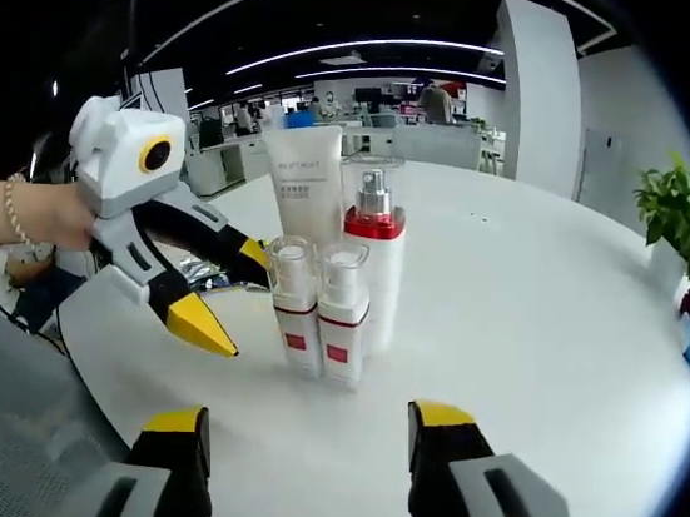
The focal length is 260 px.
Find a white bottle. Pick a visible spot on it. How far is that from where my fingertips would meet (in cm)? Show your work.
Where the fingertips would meet: pixel (330, 397), depth: about 12.8 cm
White bottle: pixel (345, 292), depth: about 14.7 cm
Ahead = object depth - fingertip depth = 14.7 - 12.8 = 1.9 cm
Right of the fingertips: about 0.9 cm
Down from the fingertips: about -5.4 cm
Distance = sqrt(ahead^2 + right^2 + down^2) = sqrt(1.9^2 + 0.9^2 + (-5.4)^2) = 5.8 cm
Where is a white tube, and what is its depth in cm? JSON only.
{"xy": [303, 154], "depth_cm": 16.5}
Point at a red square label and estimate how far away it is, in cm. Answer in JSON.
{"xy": [337, 353], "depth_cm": 17.4}
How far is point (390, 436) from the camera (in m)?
0.167
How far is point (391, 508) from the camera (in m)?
0.122
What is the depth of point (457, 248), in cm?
36.1
